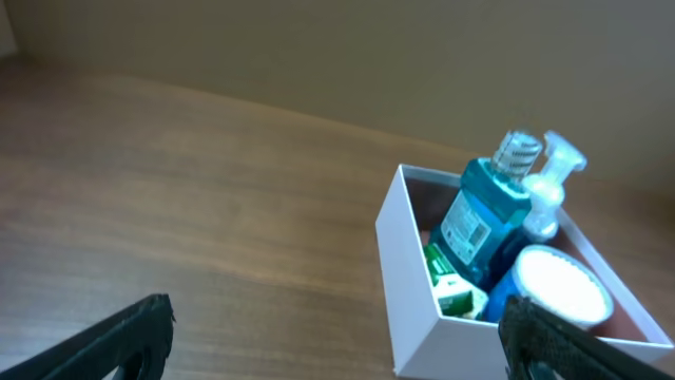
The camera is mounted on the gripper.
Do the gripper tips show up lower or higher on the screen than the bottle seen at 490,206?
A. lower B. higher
A
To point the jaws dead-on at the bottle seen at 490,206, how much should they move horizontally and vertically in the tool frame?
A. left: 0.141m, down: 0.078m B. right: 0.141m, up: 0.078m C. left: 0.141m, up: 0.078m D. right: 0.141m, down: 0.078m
D
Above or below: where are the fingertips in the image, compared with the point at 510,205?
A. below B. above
A
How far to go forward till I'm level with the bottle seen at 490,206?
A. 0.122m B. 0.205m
B
